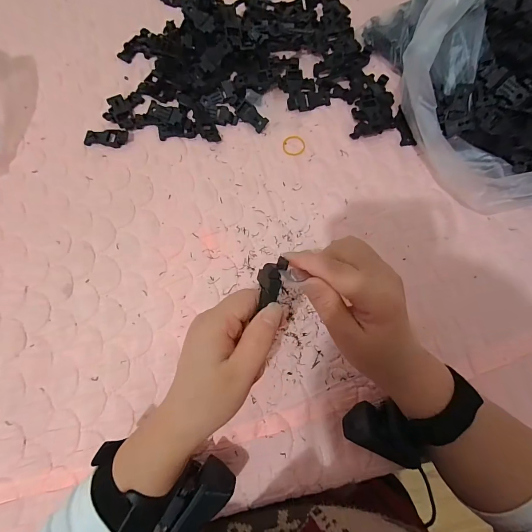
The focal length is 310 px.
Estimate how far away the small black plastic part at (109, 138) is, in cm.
38.0
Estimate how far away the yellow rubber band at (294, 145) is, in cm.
38.0
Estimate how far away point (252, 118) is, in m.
0.383
